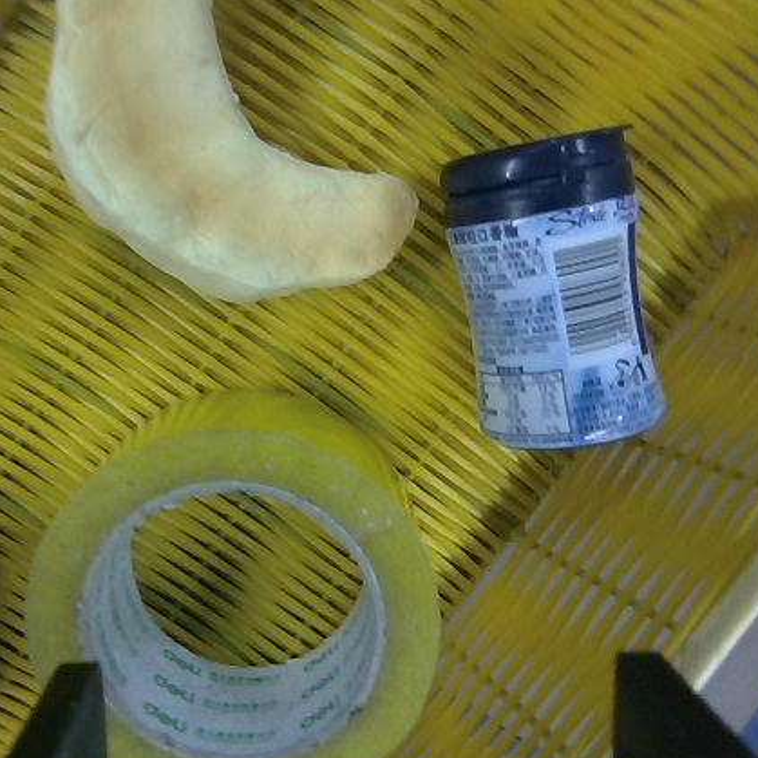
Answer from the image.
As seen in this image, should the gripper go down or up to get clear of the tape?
up
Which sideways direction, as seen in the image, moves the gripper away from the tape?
right
